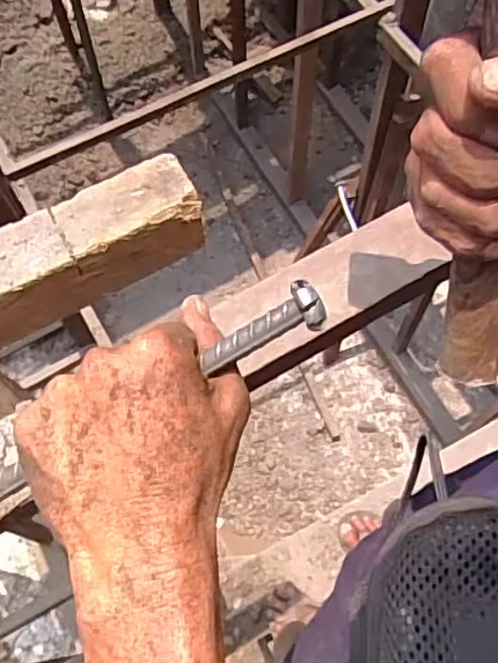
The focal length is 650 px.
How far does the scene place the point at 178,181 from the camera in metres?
0.44

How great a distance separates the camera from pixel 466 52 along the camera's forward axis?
0.25 metres

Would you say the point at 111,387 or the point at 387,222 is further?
the point at 387,222

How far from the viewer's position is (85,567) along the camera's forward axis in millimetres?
262

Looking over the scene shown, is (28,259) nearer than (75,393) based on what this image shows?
No

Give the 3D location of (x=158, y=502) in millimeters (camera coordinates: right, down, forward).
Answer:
(-37, 69, 262)

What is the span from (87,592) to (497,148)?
0.800ft

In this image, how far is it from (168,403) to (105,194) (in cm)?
21.6

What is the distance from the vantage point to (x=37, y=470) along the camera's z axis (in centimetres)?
26.8

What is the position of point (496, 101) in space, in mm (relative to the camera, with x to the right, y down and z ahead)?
(93, -87, 243)

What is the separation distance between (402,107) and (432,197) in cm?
236.1

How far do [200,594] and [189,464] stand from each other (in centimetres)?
5.0

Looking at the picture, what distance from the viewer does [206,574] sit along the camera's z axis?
0.26 m

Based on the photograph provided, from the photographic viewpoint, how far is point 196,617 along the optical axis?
0.25 metres

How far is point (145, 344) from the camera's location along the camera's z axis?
0.27 metres

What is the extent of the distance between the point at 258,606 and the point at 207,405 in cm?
120.9

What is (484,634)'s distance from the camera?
241 millimetres

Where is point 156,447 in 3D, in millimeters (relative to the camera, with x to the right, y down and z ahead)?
(-38, 47, 264)

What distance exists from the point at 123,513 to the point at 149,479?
17 millimetres

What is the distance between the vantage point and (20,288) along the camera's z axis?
0.41 meters
